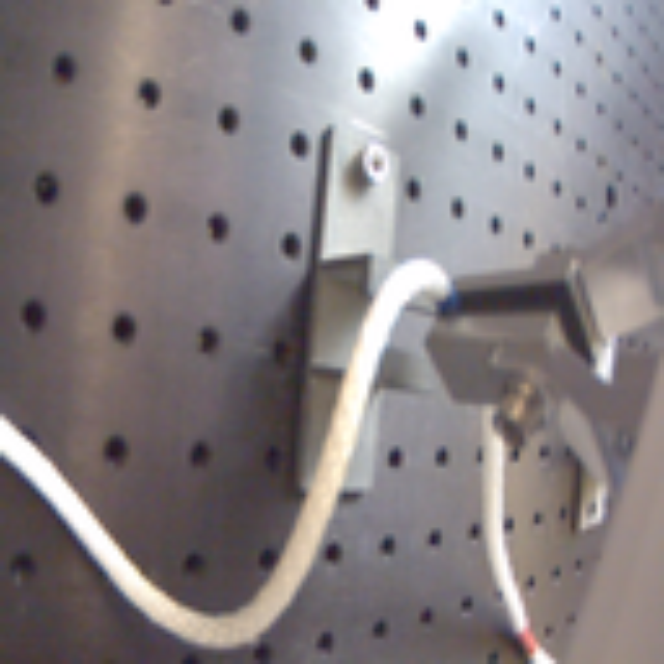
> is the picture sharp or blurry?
pretty blurry
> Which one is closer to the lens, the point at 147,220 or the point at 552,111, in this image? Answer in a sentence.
The point at 147,220 is nearer the lens.
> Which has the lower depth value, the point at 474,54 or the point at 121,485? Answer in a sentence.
It's the point at 121,485.
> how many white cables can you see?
two
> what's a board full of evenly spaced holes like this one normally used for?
it's used for mounting parts and fixtures at different positions.
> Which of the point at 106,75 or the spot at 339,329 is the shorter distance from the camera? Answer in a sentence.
The point at 106,75 is closer.
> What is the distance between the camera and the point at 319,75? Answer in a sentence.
The point at 319,75 sits about 7 inches away.
